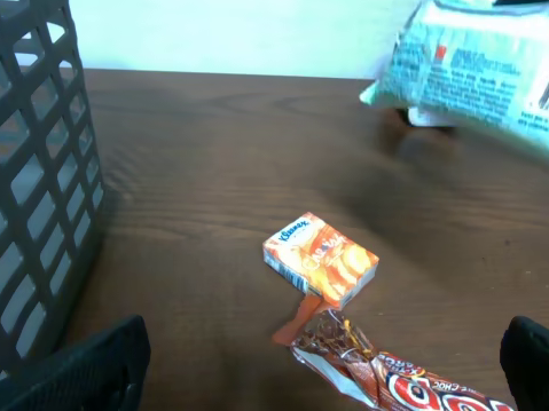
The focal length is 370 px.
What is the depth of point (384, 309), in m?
0.283
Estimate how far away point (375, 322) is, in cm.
27.3
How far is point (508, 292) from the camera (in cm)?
30.6
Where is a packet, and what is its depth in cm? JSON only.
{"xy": [323, 262], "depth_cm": 27.8}
